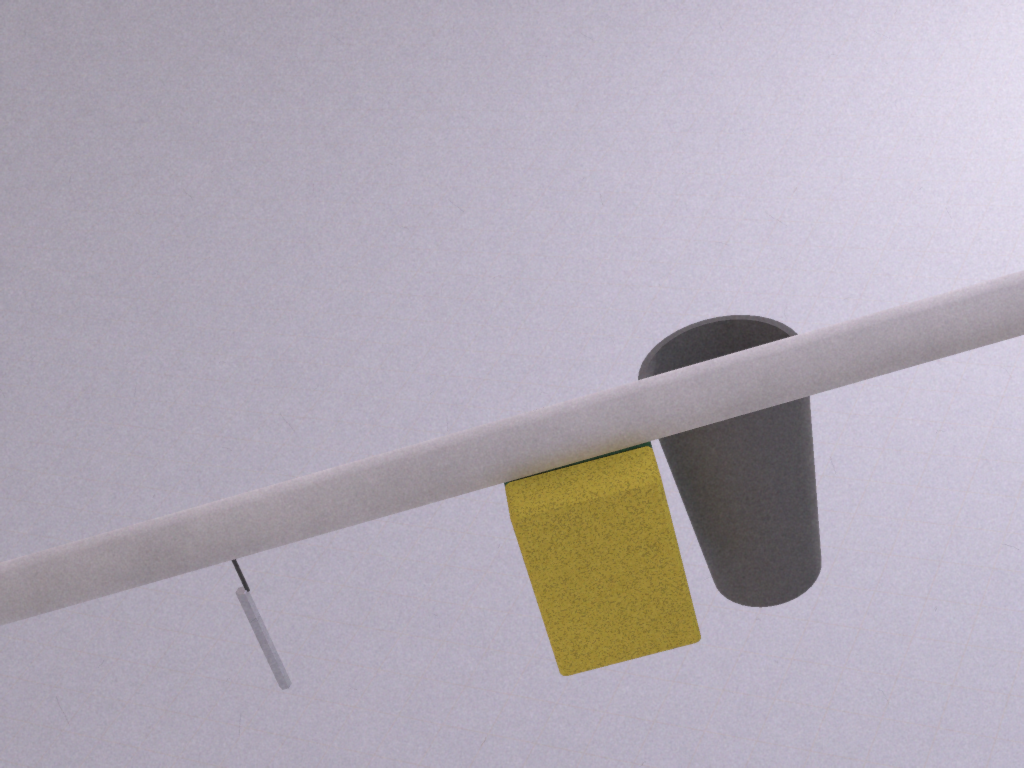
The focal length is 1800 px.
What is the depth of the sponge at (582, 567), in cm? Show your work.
Physical size ≈ 5.7 cm
Endpoints: (531, 582), (676, 540)
Size in pixels = sqrt((676 - 531)^2 + (582 - 540)^2) = 151 px
Depth = focal length * physical size / size in pixels = 1800 * 5.7 / 151 = 67.9 cm
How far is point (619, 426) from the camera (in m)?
0.66
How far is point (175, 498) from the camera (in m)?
1.38
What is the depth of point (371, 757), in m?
1.11
